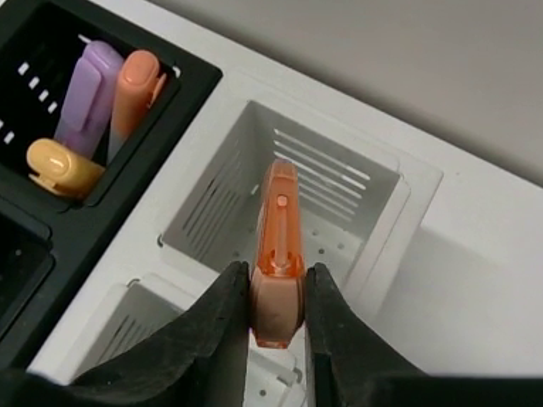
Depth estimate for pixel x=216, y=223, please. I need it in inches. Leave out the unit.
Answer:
11.9
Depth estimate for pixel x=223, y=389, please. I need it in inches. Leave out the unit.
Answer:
3.5
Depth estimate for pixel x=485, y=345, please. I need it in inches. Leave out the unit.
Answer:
13.4
